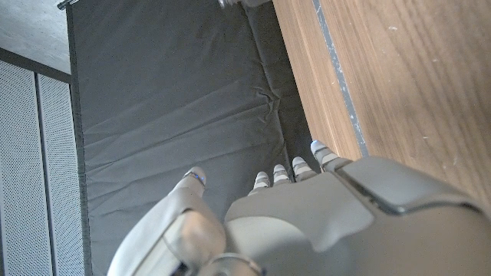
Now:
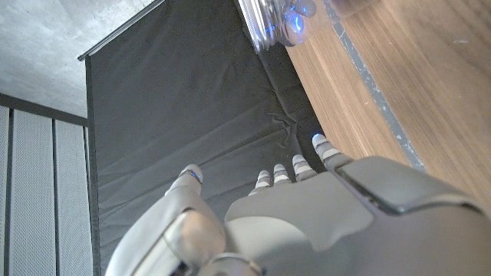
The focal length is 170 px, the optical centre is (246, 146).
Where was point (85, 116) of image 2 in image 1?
[69, 72]
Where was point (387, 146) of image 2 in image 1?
[345, 125]
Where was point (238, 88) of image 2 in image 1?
[226, 57]
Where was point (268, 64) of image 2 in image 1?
[258, 34]
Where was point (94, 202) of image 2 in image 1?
[80, 159]
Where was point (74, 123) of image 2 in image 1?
[57, 78]
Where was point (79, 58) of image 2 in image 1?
[59, 6]
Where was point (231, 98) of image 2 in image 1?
[218, 67]
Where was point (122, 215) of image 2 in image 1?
[108, 173]
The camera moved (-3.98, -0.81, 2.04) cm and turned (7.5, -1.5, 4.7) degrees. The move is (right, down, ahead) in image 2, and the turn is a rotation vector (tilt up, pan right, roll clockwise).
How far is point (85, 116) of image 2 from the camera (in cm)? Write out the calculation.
Match in image 1: (69, 72)
Lens distortion: small, but non-square pixels can throw off triangulation
Depth ~ 111.5 cm
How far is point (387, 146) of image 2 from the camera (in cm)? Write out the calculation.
Match in image 1: (345, 125)
Lens distortion: small
With the camera's turn undone = (345, 125) rotated by (-7.5, 1.5, -4.7) degrees = (349, 139)
Parallax in x = 349 - 387 = -38 px
Pixels from centre = 349 - 246 = 103 px
Depth = (focal length * move right - pixels from centre * move ahead) / parallax = (170 * (-3.98) - 103 * 2.04) / (-38) = (-676.6 - 210.12) / (-38) = -886.72 / (-38) = 23.3 cm
